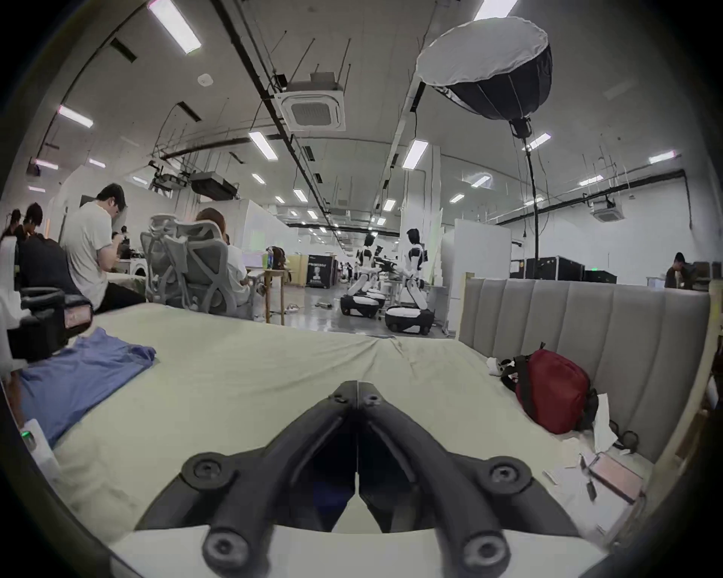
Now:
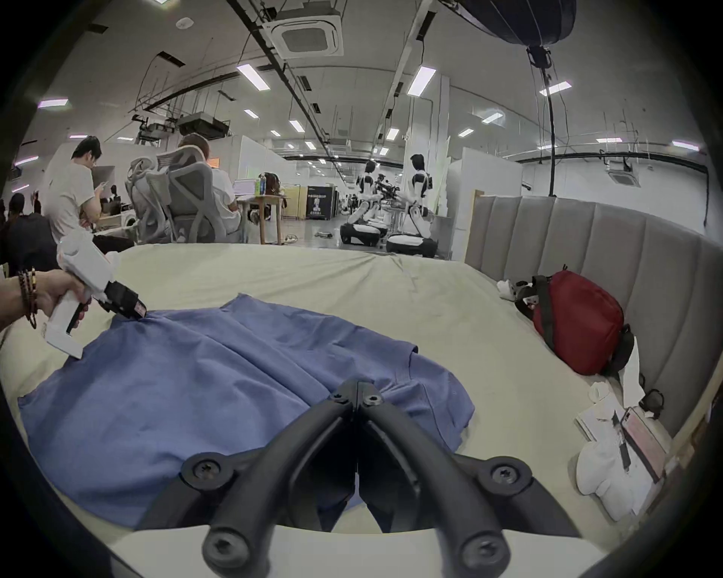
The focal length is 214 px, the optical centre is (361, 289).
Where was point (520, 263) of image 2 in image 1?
[506, 341]
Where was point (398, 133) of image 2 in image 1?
[394, 204]
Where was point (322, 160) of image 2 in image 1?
[323, 229]
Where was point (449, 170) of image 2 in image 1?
[443, 240]
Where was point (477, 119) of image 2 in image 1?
[466, 184]
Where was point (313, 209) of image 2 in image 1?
[313, 277]
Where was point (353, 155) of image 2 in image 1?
[352, 224]
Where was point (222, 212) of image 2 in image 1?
[234, 286]
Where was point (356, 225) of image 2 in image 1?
[355, 297]
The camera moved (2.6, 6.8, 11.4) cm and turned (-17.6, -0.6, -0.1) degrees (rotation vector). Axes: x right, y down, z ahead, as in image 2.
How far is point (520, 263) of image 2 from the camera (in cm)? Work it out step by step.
In image 1: (506, 341)
Lens distortion: too large to triangulate
Depth ≈ 59.0 cm
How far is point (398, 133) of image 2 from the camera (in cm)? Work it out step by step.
In image 1: (394, 204)
Lens distortion: too large to triangulate
Depth ≈ 559.5 cm
